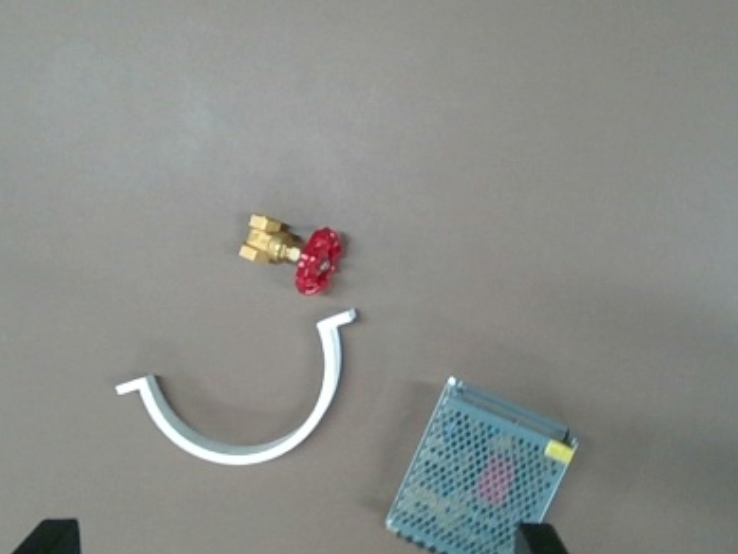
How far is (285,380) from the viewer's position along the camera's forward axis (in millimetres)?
583

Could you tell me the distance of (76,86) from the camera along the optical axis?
22.94 inches

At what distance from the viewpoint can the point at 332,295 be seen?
573 millimetres

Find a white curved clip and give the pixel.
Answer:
(234,456)

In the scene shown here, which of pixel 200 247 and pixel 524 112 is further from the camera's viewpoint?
pixel 200 247

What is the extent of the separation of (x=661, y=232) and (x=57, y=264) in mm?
473

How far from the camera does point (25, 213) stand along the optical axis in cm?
59.6

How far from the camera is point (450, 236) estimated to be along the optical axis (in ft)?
1.833

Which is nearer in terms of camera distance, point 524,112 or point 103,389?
point 524,112

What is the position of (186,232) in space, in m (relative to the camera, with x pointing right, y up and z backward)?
(-0.145, 0.035, -0.583)

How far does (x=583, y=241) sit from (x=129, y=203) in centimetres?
35.4

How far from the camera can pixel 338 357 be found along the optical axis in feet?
1.854

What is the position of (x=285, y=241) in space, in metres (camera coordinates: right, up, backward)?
(-0.063, 0.026, -0.550)

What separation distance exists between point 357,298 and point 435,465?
0.138 metres

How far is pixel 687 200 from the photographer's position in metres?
0.537

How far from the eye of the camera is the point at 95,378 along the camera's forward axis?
601 millimetres

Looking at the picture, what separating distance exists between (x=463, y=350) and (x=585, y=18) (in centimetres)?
25.8
